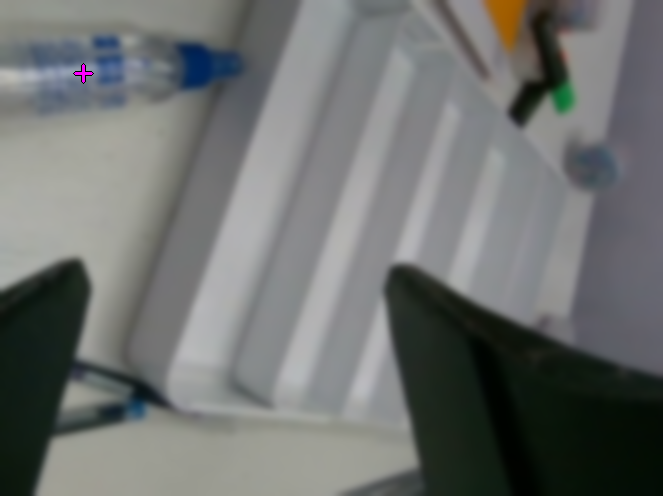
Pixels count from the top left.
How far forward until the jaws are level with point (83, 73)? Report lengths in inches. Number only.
4.1
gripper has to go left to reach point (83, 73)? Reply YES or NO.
YES
